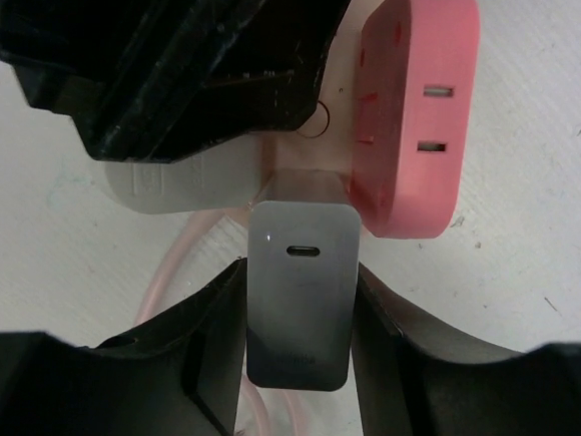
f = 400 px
Would you say pixel 544,295 or pixel 379,41 is farther from the camera?
Options: pixel 544,295 | pixel 379,41
Answer: pixel 544,295
Tell me which of pixel 130,257 and pixel 405,12 sits nearer to the lens.
Options: pixel 130,257 | pixel 405,12
Answer: pixel 405,12
How far back from the lens is pixel 424,24?
Options: 176 mm | 103 mm | 302 mm | 60 mm
Answer: 103 mm
Estimate the distance from the camera to pixel 34,306.
Options: 1974 mm | 203 mm | 925 mm | 433 mm
Answer: 203 mm
Say whether pixel 49,329 is located less than 120 mm from the camera that shot this.
Options: Yes | No
Answer: No
